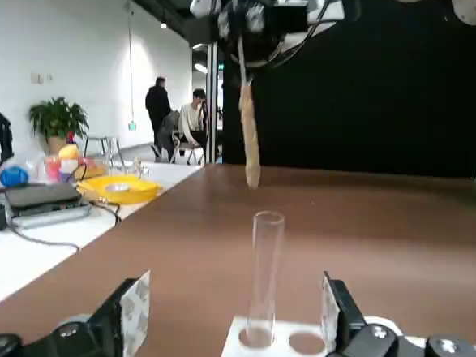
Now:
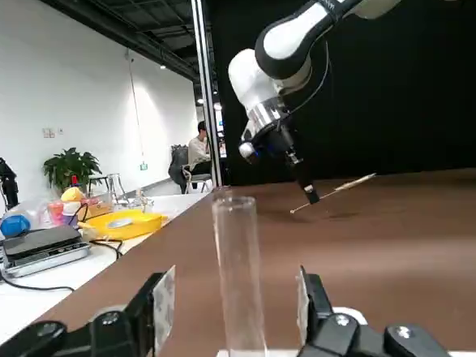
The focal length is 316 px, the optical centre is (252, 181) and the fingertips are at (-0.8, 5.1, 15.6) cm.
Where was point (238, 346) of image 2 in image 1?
[256, 315]
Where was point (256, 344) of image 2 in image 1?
[268, 315]
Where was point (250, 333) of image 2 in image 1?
[265, 306]
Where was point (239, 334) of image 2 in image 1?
[257, 306]
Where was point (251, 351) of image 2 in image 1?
[263, 320]
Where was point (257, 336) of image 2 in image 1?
[269, 309]
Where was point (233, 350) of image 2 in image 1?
[251, 317]
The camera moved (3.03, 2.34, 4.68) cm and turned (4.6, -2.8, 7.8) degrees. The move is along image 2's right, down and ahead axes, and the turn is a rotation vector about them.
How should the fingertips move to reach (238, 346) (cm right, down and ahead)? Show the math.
In image 1: (256, 315)
Lens distortion: small
With the camera's turn undone = (256, 315) rotated by (-4.6, 2.8, -7.8) degrees = (293, 344)
Parallax in x = 293 - 238 = 55 px
Pixels from centre = 293 - 252 = 41 px
Depth = (focal length * move right - pixels from centre * move ahead) / parallax = (316 * 3.03 - 41 * 4.68) / 55 = (957.48 - 191.88) / 55 = 765.6 / 55 = 13.9 cm
Right of the camera = (x - centre x) * depth / focal length = (238 - 252) * 13.9 / 316 = -0.6 cm
Down from the camera = (y - centre y) * depth / focal length = (346 - 181) * 13.9 / 316 = 7.3 cm
Offset = (right, down, depth) - fingertips = (-0.6, 7.3, 13.9) - (-0.8, 5.1, 15.6) = (0.2, 2.2, -1.7) cm
Between the fingers? no
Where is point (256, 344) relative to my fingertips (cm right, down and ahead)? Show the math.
In image 1: (268, 315)
Lens distortion: small
With the camera's turn undone = (268, 315) rotated by (-4.6, 2.8, -7.8) degrees = (305, 342)
Parallax in x = 305 - 256 = 49 px
Pixels from centre = 305 - 252 = 53 px
Depth = (focal length * move right - pixels from centre * move ahead) / parallax = (316 * 3.03 - 53 * 4.68) / 49 = (957.48 - 248.04) / 49 = 709.44 / 49 = 14.5 cm
Right of the camera = (x - centre x) * depth / focal length = (256 - 252) * 14.5 / 316 = 0.2 cm
Down from the camera = (y - centre y) * depth / focal length = (344 - 181) * 14.5 / 316 = 7.5 cm
Offset = (right, down, depth) - fingertips = (0.2, 7.5, 14.5) - (-0.8, 5.1, 15.6) = (1.0, 2.4, -1.1) cm
Between the fingers? no
